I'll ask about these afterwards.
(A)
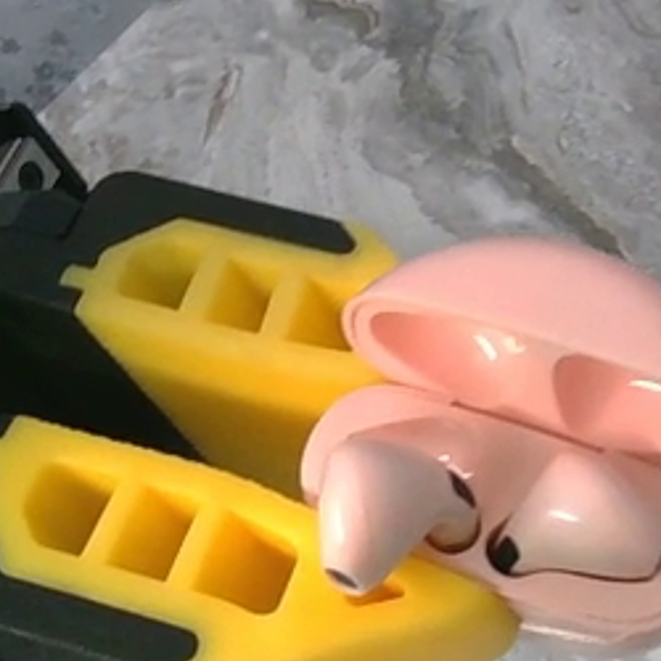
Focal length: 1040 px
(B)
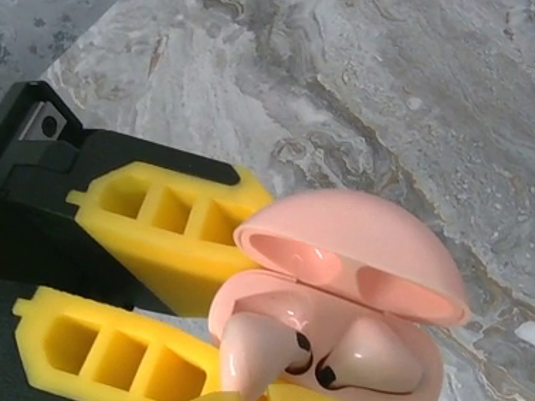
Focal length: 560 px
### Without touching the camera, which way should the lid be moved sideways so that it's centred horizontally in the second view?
left

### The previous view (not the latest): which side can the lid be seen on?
right

